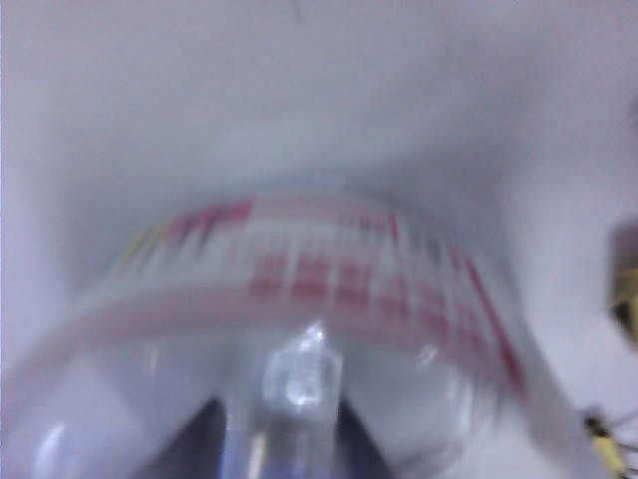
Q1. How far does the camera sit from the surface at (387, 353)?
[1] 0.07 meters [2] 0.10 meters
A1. [2] 0.10 meters

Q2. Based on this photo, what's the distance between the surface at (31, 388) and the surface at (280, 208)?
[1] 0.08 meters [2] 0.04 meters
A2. [1] 0.08 meters

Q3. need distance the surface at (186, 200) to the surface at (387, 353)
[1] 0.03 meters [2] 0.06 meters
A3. [2] 0.06 meters

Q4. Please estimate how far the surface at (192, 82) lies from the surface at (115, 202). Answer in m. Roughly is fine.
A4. 0.03 meters

